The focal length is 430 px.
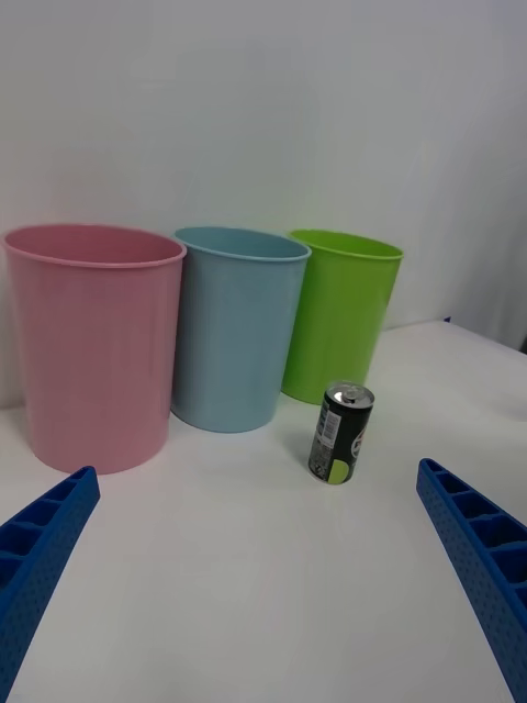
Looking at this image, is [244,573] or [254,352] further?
[254,352]

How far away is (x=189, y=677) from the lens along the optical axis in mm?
273

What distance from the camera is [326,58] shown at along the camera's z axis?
1.900 feet

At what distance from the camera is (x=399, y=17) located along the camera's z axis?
0.62 meters

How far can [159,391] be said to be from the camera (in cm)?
43.6

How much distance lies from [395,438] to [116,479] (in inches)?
13.43

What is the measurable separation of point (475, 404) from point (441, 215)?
0.43 m

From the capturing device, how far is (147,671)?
0.897 feet

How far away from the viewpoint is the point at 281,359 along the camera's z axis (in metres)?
0.52

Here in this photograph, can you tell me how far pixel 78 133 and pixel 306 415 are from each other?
1.409 feet

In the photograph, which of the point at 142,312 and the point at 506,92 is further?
the point at 506,92

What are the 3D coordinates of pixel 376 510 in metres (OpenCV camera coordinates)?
(0.115, 0.157, 0.433)

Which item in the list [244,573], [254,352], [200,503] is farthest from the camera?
[254,352]

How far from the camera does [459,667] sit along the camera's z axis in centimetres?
30.4

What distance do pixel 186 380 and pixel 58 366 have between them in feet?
0.52

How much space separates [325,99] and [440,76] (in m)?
0.26

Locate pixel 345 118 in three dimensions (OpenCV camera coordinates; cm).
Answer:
(12.4, -35.2, 63.9)

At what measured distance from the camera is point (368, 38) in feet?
1.98

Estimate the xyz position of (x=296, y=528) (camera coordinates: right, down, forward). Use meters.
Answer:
(0.033, 0.163, 0.400)

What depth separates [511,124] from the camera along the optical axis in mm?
888

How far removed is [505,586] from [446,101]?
2.847ft

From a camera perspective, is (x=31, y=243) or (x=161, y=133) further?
(x=161, y=133)

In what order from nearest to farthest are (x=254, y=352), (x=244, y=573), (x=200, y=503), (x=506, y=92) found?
(x=244, y=573) < (x=200, y=503) < (x=254, y=352) < (x=506, y=92)
